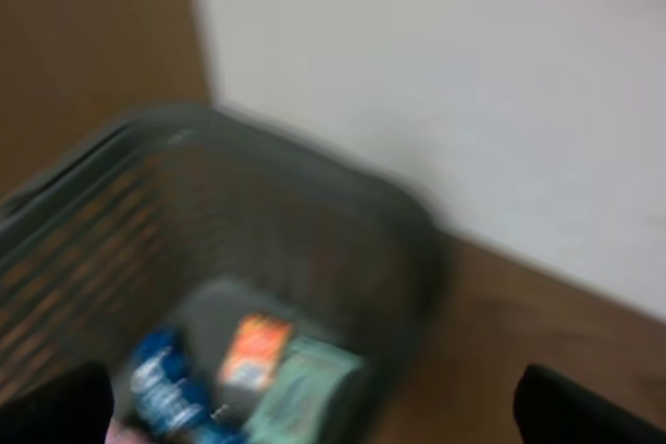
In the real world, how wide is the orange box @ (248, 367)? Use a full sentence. To grasp the orange box @ (248, 367), the gripper must open about 55 mm.
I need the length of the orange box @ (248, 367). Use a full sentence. Measured end to end, the orange box @ (248, 367) is approximately 87 mm.
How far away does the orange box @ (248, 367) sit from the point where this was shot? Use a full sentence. From the lens, the orange box @ (248, 367) is about 466 mm away.
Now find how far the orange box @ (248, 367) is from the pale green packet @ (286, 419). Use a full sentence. A string stretched from the pale green packet @ (286, 419) to the orange box @ (248, 367) would measure 72 mm.
